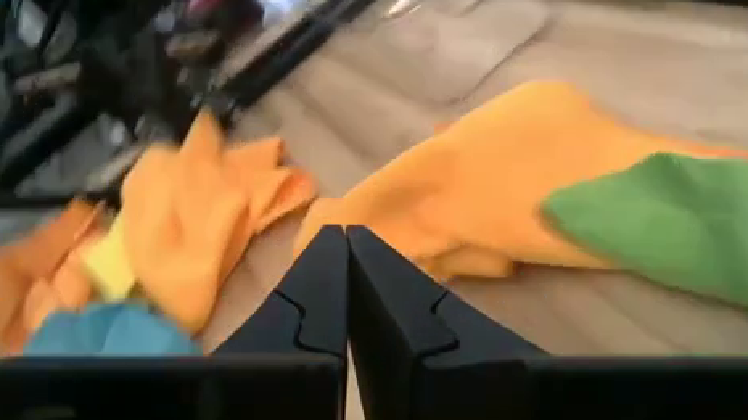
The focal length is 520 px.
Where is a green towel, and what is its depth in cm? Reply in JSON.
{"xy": [700, 222], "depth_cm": 25.9}
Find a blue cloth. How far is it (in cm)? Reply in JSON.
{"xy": [115, 329], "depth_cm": 42.2}
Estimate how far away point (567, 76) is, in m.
0.418
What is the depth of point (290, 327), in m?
0.064
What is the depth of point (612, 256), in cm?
27.4
